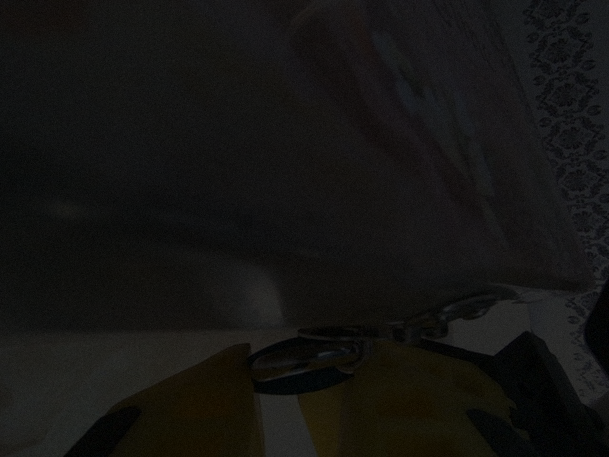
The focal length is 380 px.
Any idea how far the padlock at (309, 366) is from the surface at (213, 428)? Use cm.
About 2.5 centimeters.

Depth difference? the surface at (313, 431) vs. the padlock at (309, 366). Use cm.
About 4.2 centimeters.

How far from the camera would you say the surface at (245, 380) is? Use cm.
About 7.4 centimeters.

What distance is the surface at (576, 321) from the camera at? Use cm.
About 55.9 centimeters.

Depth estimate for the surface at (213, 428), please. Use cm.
About 5.9 centimeters.

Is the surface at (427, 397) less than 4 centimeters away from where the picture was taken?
No.

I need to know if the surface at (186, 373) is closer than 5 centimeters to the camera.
No.

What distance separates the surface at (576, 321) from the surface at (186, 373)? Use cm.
About 66.3 centimeters.

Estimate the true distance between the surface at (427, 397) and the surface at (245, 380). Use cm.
About 3.5 centimeters.

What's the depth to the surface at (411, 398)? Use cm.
About 7.1 centimeters.

